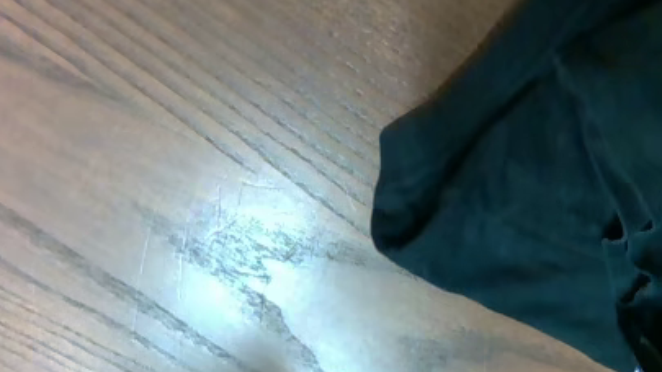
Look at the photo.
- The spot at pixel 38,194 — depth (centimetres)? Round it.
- 23 cm
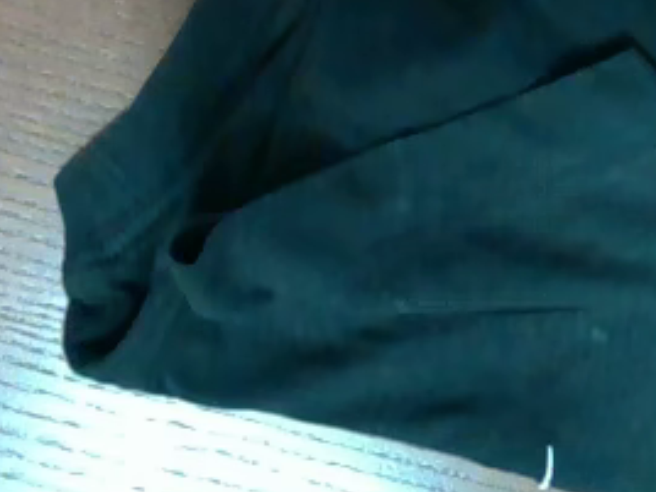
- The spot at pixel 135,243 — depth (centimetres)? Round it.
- 20 cm
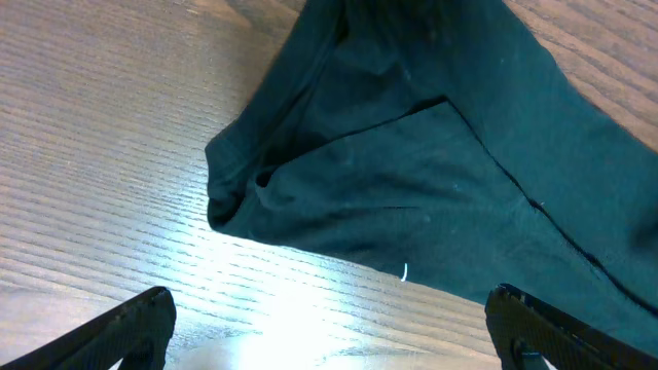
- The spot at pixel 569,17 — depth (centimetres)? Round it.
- 21 cm
